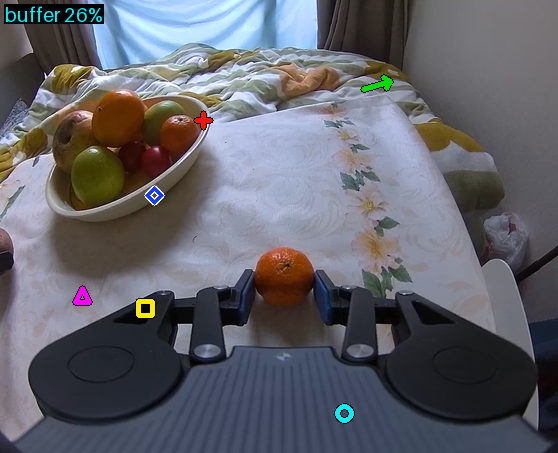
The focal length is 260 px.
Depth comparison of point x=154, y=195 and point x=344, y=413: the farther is point x=154, y=195.
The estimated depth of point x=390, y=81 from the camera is 29.8 inches.
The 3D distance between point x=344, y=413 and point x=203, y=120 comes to 10.0 inches.
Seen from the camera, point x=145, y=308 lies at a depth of 3.1 inches.
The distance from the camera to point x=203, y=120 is 9.3 inches.
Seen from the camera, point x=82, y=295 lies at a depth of 6.0 inches.
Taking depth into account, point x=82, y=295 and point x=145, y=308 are 5.2 inches apart.
